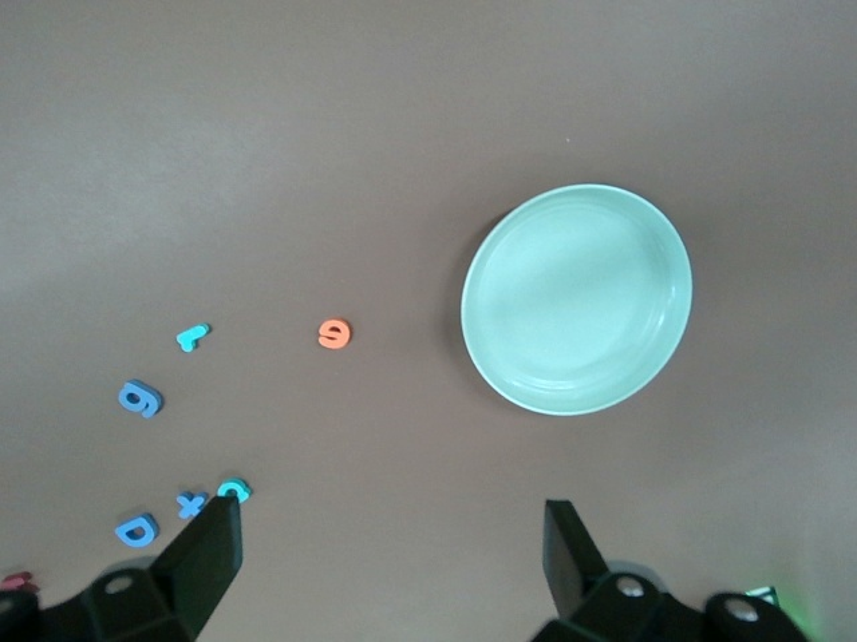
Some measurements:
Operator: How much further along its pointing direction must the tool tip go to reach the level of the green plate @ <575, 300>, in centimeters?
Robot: 29.2 cm.
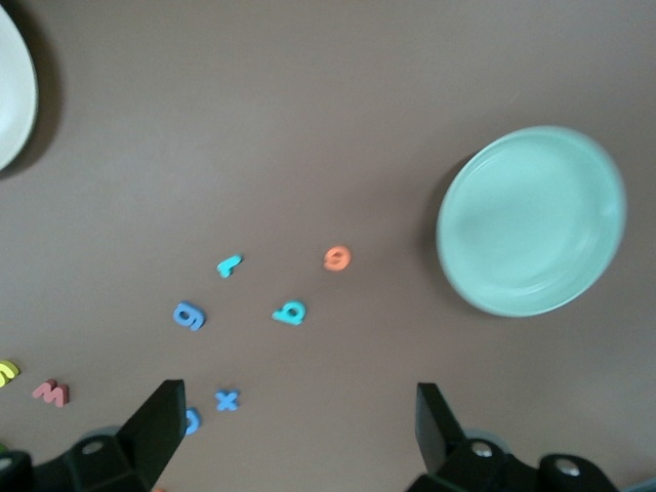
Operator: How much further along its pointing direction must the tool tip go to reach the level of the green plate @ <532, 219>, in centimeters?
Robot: 27.4 cm.
